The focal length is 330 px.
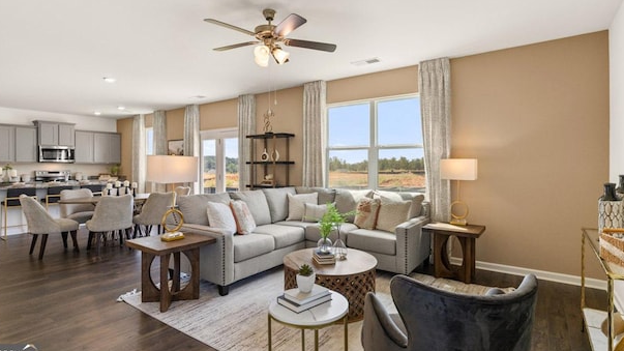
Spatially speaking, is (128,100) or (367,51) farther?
(128,100)

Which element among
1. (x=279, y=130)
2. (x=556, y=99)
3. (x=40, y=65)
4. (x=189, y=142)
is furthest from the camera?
(x=189, y=142)

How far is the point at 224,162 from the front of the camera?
7.25 meters

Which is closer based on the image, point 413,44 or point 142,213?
point 413,44

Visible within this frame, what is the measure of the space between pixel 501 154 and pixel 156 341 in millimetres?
4038

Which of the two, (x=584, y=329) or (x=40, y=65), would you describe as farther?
(x=40, y=65)

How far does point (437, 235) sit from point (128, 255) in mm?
4174

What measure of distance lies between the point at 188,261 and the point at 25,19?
9.12 feet

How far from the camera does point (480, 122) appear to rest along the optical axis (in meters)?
4.13

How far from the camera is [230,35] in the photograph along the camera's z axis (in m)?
3.61

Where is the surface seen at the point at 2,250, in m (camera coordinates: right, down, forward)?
(-4.67, 1.13, 5.08)

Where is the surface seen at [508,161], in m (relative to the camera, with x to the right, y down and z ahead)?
(2.35, -0.17, 3.96)

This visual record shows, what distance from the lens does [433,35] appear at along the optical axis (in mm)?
3586

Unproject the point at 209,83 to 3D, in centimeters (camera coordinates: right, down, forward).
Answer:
(-172, -155, 564)

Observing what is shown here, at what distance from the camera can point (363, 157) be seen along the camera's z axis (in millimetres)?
5234

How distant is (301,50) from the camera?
4043 millimetres

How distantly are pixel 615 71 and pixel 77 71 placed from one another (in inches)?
260

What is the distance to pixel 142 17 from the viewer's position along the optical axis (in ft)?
10.4

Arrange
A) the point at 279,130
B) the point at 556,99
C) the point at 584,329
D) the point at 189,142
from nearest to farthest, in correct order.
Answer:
the point at 584,329, the point at 556,99, the point at 279,130, the point at 189,142

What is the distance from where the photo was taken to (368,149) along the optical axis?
5.16 meters

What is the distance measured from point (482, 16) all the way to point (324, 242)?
2.58 metres

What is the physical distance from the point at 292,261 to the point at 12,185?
6.29m

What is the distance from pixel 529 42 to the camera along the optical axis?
12.3ft
